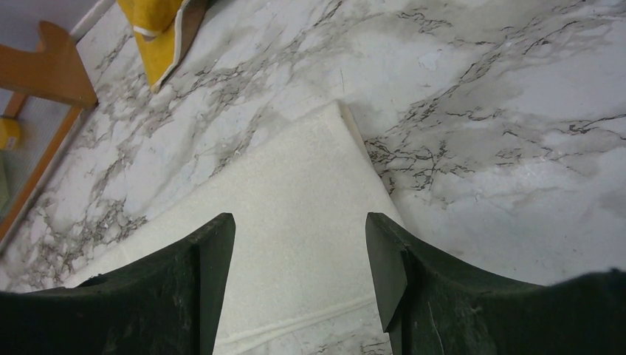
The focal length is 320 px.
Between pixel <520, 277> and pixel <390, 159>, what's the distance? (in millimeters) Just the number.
110
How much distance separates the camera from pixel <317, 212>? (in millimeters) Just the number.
261
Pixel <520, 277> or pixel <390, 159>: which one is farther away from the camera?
pixel <390, 159>
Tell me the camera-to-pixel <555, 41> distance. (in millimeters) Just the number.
191
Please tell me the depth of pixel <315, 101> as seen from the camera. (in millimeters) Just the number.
271
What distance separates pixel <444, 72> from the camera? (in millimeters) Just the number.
221
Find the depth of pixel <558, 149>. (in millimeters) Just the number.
186
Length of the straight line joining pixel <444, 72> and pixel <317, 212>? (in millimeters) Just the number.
140
